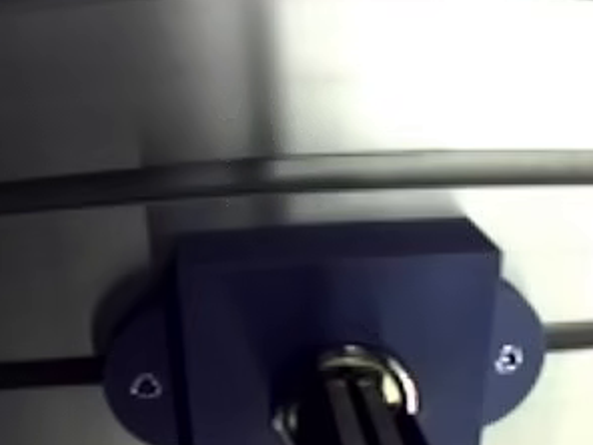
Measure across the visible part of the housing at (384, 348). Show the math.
True size ~ 11.7 cm
Opposite edges: (104, 366), (544, 339)
Apparent size = sqrt((544 - 104)**2 + (366 - 339)**2) = 441 px
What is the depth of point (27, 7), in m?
0.16
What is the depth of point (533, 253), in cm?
19.3
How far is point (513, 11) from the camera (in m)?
0.16
